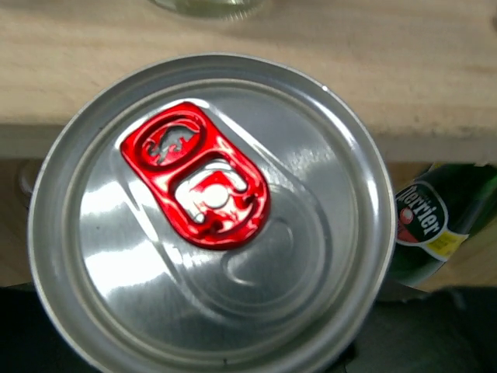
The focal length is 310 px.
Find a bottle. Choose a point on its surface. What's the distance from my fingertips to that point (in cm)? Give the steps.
Where the fingertips would meet: pixel (235, 224), depth: about 14.9 cm
Bottle: pixel (430, 232), depth: about 19.5 cm
Ahead = object depth - fingertip depth = 19.5 - 14.9 = 4.6 cm
Right of the fingertips: about 12.4 cm
Down from the fingertips: about 1.1 cm
Total distance = sqrt(ahead^2 + right^2 + down^2) = sqrt(4.6^2 + 12.4^2 + 1.1^2) = 13.3 cm
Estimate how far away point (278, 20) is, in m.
0.12
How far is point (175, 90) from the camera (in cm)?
7.8
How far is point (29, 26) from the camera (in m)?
0.09
